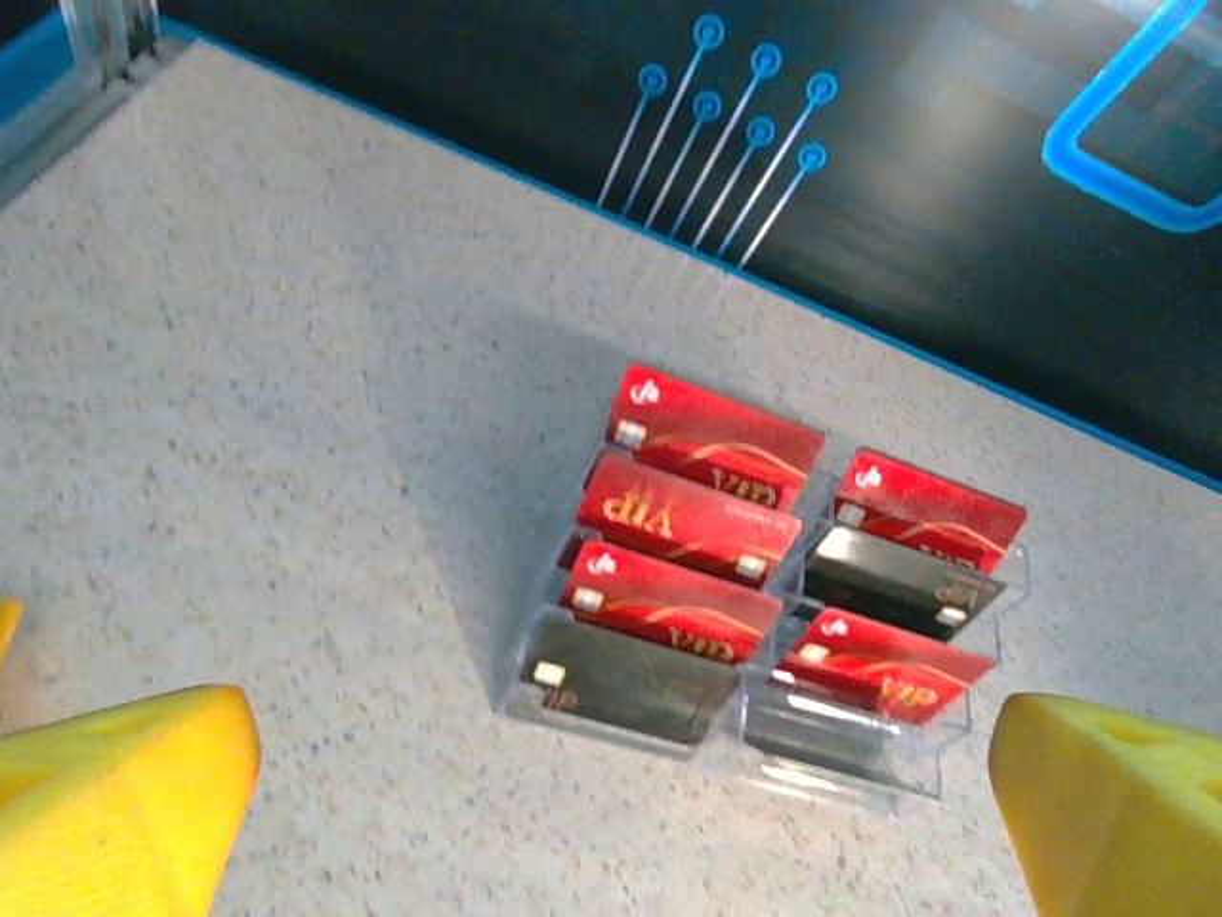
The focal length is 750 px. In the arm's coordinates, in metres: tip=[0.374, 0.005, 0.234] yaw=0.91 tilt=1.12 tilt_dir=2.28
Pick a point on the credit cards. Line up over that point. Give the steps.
Credit cards: at (713, 541)
Spot straight below the gripper: (391, 882)
Error right in the picture: about 0.095 m
Error up in the picture: about 0.117 m
Picture right, in the arm's axes = (cos(yaw), sin(yaw)) = (cos(0.91), sin(0.91)) = (0.614, 0.790)
Picture up, in the arm's axes = (-sin(yaw), cos(yaw)) = (-0.790, 0.614)
Move = error right * picture right + error up * picture up = 0.095 * (0.614, 0.790) + 0.117 * (-0.790, 0.614) = (-0.034, 0.147) m
New position = tip + move = (0.374, 0.005) + (-0.034, 0.147) = (0.340, 0.152) m
Distance to move = sqrt((-0.034)^2 + 0.147^2) = 0.151 m
Lined up before moving (within 0.02 m)? 0.151 >= 0.02, so no
